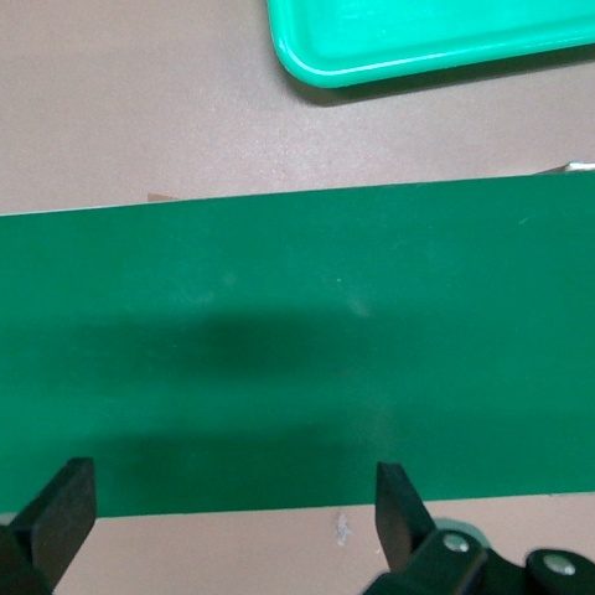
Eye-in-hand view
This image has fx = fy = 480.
If this photo were cropped to just its left half, would most of the green tray at <454, 37> survive the crop?
No.

Looking at a transparency of this image from its reverse side, is the green tray at <454, 37> to the right or left?
Left.

